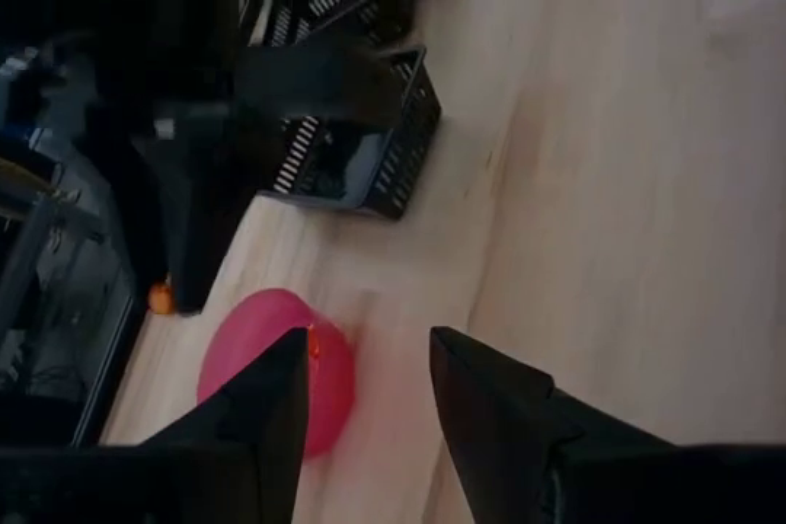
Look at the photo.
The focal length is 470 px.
<question>The bowl near (251, 332): still ahead of the fingertips after they advance 37 centimetres in the direction they face?</question>
<answer>No</answer>
